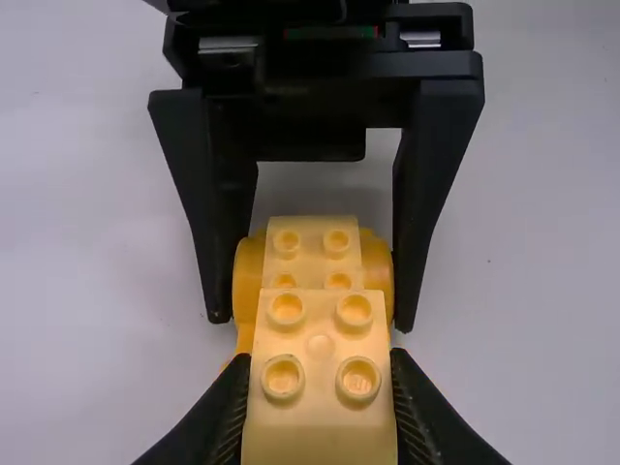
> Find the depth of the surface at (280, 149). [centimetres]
15.2
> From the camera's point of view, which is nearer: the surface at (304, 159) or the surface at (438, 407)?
surface at (438, 407)
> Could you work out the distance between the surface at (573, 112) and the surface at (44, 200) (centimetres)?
31.0
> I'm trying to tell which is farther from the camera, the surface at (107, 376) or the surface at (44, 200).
surface at (44, 200)
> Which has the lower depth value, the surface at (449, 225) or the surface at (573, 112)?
surface at (449, 225)
